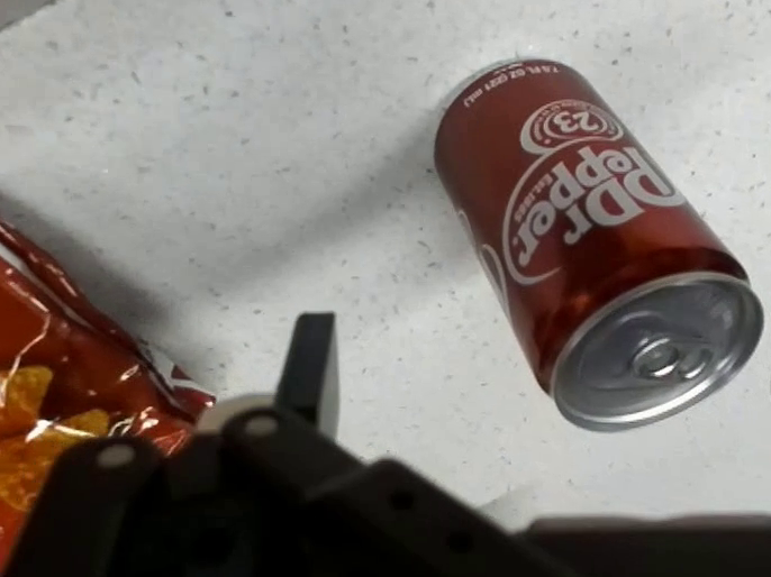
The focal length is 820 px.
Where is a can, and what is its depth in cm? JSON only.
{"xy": [617, 278], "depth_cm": 18.2}
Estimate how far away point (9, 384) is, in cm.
24.7
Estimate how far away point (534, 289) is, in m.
0.20
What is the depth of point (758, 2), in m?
0.26
